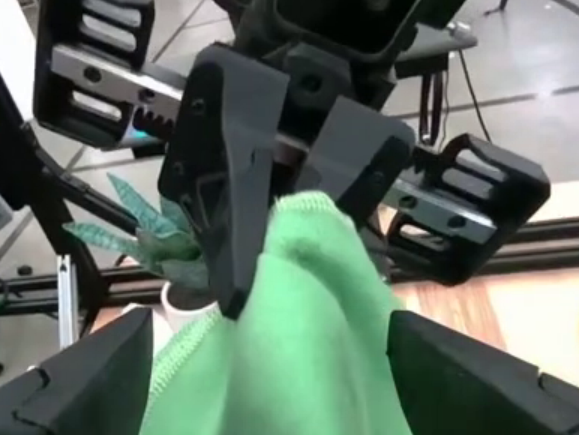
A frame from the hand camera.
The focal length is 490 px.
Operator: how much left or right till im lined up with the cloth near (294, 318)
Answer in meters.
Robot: right: 0.004 m
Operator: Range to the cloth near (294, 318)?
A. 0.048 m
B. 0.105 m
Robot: B
